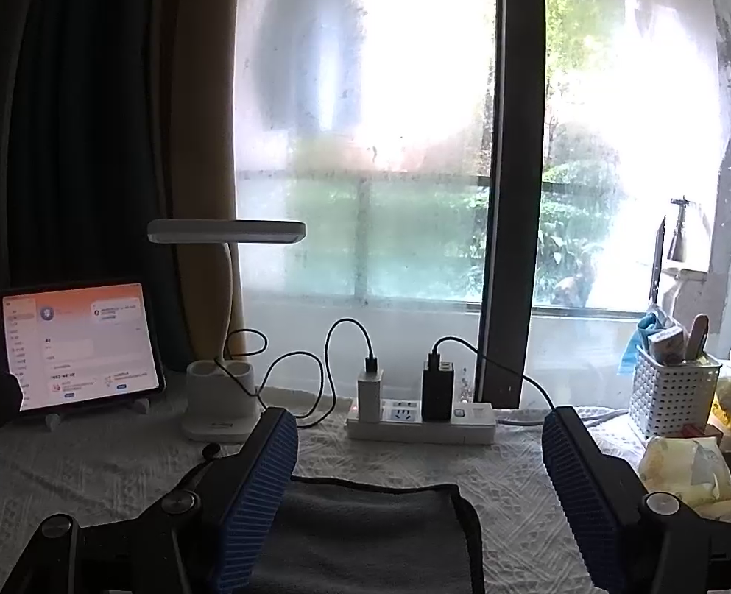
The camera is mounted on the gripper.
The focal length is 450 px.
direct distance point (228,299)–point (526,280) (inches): 18
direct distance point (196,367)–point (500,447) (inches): 16
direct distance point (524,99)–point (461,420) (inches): 19
